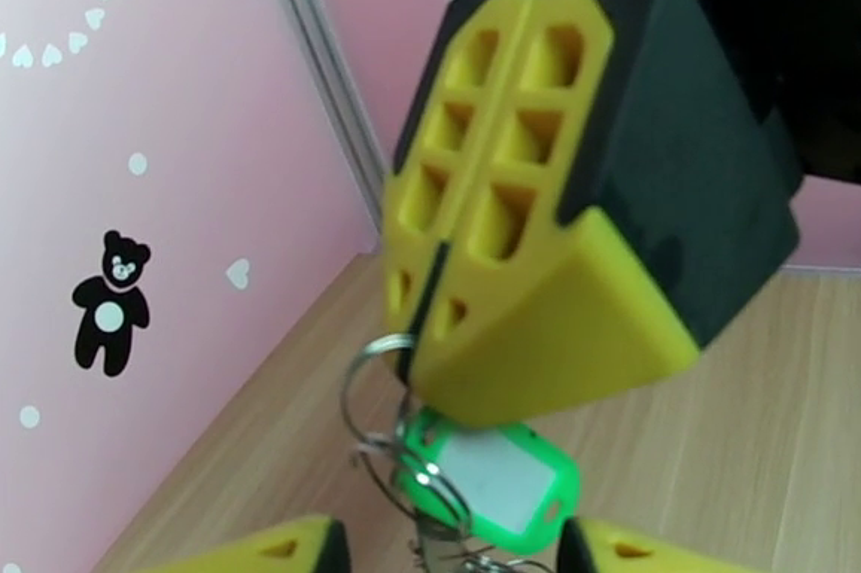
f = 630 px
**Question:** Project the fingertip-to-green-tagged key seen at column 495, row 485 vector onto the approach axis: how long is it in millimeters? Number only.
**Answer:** 12

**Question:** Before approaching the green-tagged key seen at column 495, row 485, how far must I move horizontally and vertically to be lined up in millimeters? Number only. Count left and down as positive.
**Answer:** -5, -1

